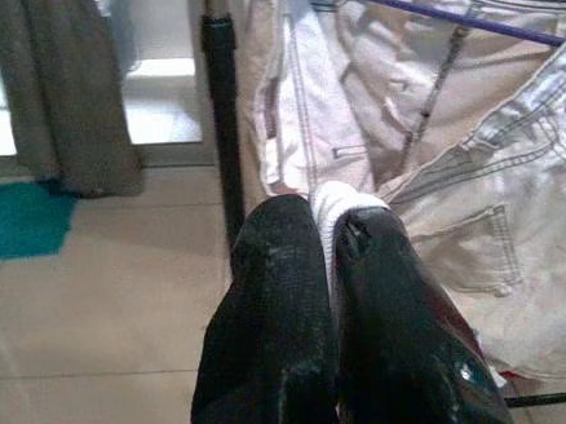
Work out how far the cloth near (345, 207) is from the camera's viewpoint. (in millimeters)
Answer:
84 millimeters.
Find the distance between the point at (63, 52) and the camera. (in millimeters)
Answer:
1086 millimeters.
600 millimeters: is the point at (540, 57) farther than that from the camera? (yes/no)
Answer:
No.
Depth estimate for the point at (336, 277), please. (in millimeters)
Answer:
76 millimeters.
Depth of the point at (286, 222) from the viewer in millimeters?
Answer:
78 millimeters.
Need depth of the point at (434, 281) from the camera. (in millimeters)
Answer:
71 millimeters.
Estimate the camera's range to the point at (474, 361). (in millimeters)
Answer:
62 millimeters.
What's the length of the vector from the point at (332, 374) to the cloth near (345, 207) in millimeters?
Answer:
30 millimeters.
